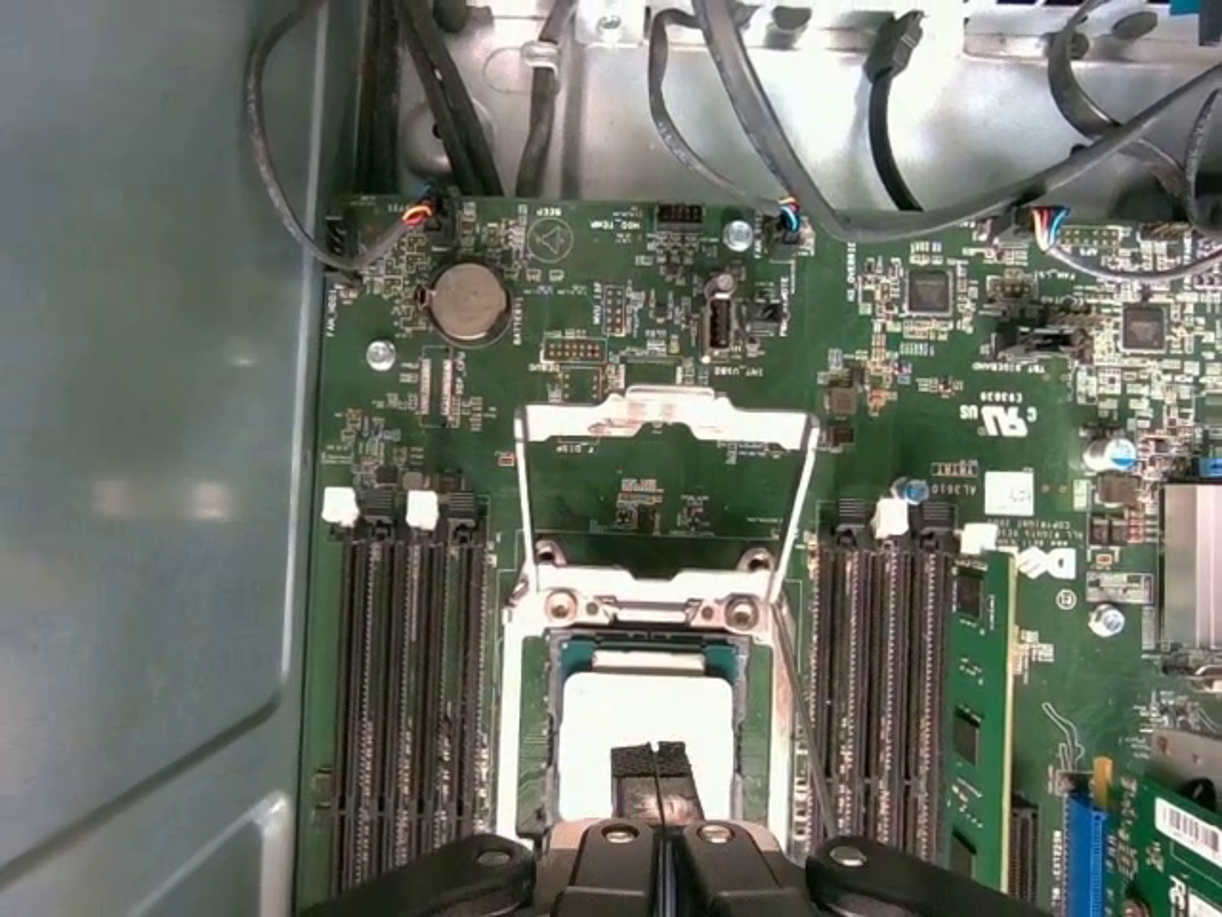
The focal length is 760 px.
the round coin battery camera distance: 8 inches
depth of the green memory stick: 7 inches
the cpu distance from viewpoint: 7 inches
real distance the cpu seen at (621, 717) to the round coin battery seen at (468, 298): 4 inches
